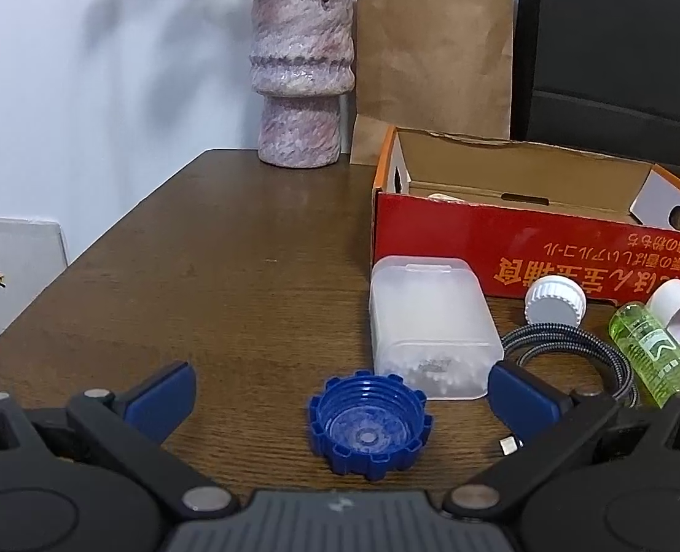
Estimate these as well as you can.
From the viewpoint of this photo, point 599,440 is 0.08 m away.
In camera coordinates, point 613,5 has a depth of 0.42 m.
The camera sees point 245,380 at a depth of 0.24 m.
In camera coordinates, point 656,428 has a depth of 0.07 m.
